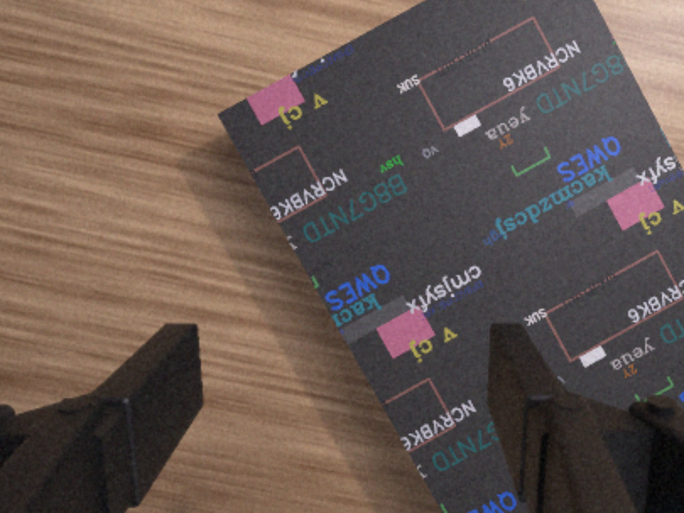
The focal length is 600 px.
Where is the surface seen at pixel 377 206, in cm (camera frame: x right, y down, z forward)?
(1.4, -2.0, 23.6)

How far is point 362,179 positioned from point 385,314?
5.4 cm

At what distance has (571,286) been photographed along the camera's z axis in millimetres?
231

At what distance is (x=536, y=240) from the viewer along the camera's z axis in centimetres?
23.1

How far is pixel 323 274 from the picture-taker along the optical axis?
0.783ft

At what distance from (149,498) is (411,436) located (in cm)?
12.4

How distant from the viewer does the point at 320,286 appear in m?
0.239

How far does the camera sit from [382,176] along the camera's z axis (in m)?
0.236

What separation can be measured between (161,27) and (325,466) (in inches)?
8.08

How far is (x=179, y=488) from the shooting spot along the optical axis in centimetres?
27.7

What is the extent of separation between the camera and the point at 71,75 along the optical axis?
10.82 inches

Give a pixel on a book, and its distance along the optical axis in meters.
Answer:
[505, 218], 0.232 meters

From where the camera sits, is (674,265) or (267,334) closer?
(674,265)

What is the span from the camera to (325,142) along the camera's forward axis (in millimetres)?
237

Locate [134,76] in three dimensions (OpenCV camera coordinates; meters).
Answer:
(-0.089, -0.078, 0.273)

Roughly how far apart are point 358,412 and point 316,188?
103mm
